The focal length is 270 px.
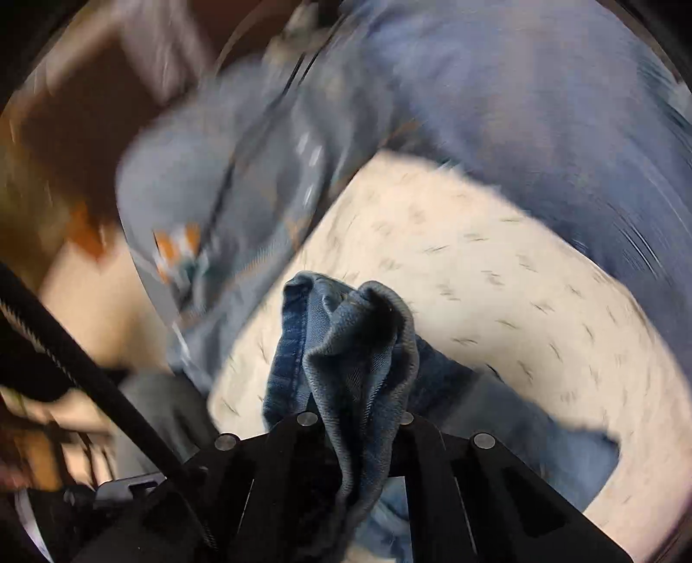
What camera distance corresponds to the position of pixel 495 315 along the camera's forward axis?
23.2cm

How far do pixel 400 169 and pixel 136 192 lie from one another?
0.376m

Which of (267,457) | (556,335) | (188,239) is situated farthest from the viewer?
(188,239)

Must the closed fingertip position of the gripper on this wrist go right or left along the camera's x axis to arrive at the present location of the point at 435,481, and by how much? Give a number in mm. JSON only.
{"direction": "right", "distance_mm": 21}

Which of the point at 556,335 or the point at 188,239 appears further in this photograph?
the point at 188,239

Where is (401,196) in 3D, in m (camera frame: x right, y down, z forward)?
(0.068, -0.118, 0.309)

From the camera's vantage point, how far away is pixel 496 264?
0.828 feet

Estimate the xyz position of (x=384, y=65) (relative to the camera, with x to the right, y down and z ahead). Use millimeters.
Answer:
(61, -371, 314)

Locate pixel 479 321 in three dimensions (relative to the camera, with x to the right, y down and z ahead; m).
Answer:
(0.128, 0.029, 0.233)

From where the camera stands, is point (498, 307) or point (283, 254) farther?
point (283, 254)

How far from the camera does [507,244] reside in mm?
257

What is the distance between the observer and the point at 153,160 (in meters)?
0.274

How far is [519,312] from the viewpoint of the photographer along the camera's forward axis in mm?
229

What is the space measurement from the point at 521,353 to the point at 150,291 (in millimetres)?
462

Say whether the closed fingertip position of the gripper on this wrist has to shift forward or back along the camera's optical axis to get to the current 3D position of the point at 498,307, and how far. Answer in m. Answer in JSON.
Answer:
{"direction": "forward", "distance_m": 0.106}

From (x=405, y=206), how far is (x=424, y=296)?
0.382ft

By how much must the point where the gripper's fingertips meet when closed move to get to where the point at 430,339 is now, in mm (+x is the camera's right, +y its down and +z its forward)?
(77, 8, 107)

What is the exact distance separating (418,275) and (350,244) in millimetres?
85

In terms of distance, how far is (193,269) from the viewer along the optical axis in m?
0.295

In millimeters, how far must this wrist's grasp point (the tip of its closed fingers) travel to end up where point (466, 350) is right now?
147

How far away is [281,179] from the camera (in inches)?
12.44

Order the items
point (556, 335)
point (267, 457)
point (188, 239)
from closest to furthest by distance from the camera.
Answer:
point (267, 457) → point (556, 335) → point (188, 239)

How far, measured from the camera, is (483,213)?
0.275 m

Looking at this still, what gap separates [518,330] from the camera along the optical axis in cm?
22.2

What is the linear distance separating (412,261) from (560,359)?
0.650ft

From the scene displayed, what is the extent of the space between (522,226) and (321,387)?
302 mm

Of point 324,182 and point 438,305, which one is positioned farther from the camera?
point 324,182
